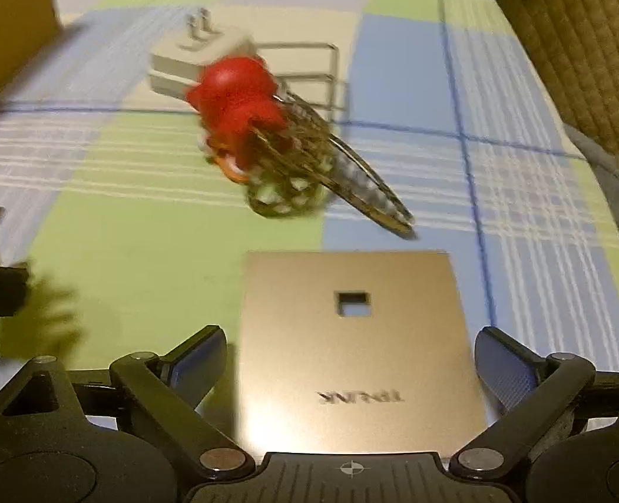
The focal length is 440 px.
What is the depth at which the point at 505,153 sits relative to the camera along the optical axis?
0.797 feet

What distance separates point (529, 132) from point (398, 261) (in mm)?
168

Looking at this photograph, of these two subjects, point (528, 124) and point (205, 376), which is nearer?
point (205, 376)

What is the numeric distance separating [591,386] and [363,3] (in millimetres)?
401

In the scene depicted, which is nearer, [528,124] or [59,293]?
[59,293]

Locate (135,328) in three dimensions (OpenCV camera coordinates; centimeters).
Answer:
(-7.2, 3.2, 17.0)

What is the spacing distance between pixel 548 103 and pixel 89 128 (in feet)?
1.059

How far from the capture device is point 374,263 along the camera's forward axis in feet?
0.527

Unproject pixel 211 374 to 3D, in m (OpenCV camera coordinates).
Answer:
(-0.029, 0.035, 0.122)

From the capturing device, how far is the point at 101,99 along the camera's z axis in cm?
27.1

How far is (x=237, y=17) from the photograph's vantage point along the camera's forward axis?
34.7 centimetres

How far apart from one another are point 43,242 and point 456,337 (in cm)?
19.6

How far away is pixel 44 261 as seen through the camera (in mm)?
189

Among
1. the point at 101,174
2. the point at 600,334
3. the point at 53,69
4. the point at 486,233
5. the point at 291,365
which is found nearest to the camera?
the point at 291,365

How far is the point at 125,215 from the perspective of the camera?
0.207m

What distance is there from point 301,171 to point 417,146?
75 mm

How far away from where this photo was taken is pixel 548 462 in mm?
52

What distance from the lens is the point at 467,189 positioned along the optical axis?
22.3 centimetres

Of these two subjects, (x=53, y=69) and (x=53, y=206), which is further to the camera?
(x=53, y=69)

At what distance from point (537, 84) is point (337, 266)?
0.259m

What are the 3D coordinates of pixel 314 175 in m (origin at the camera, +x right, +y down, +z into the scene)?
(0.002, -0.037, 0.215)

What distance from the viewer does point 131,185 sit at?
221mm

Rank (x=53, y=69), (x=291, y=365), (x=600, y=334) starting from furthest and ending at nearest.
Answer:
(x=53, y=69)
(x=600, y=334)
(x=291, y=365)
